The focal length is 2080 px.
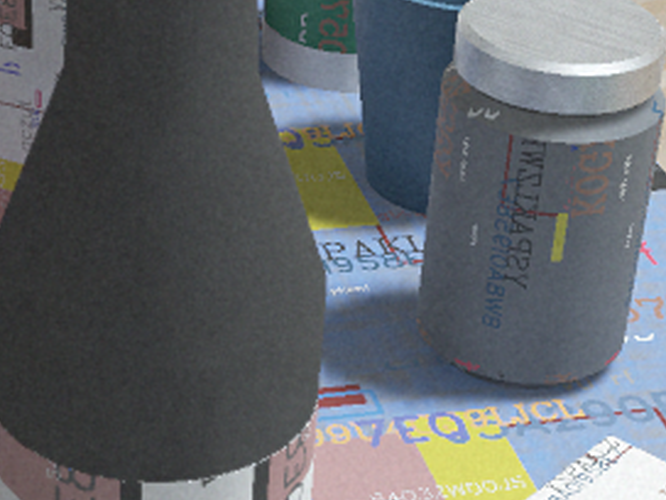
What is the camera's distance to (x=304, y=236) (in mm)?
354

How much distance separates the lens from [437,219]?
1.881 feet

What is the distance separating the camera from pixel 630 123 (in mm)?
546

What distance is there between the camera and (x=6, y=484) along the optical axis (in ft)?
1.198

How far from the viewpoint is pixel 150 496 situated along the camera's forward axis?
0.351 meters
